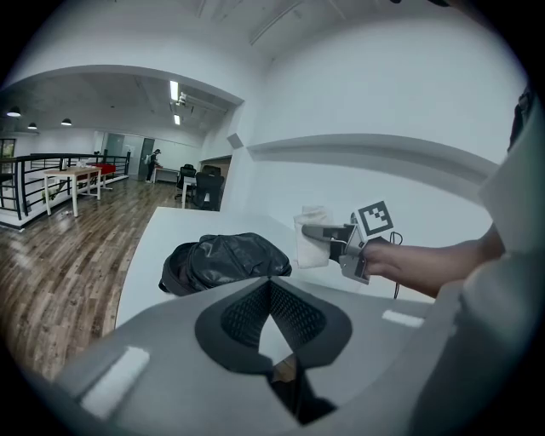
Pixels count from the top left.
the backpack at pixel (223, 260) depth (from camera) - 364 millimetres
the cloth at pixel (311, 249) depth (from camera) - 284 millimetres
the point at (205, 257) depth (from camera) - 362 millimetres
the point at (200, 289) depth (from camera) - 252 millimetres
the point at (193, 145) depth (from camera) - 4796 millimetres
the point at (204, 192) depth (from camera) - 2231 millimetres
